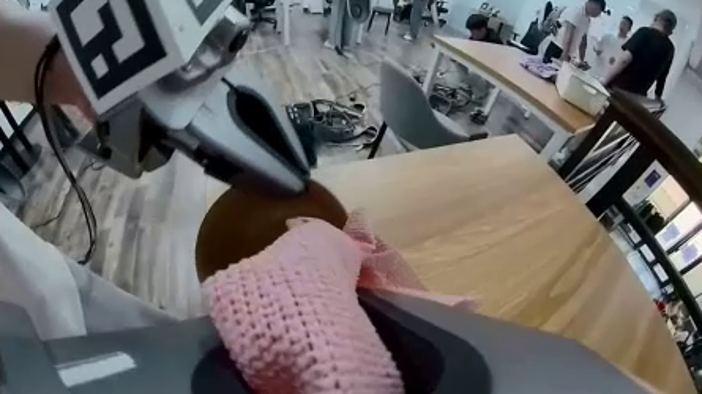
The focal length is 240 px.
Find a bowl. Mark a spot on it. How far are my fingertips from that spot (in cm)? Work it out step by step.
Where the fingertips would meet: pixel (332, 279), depth ≈ 10.7 cm
Bowl: pixel (240, 224), depth ≈ 18.4 cm
Forward = object depth − fingertip depth = 18.4 − 10.7 = 7.7 cm
Right of the fingertips ≈ -8.1 cm
Down from the fingertips ≈ -0.6 cm
Total distance = √(forward² + right² + down²) = √(7.7² + (-8.1)² + (-0.6)²) = 11.2 cm
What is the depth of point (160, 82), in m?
0.09
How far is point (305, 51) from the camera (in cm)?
307.2
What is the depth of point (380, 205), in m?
0.40
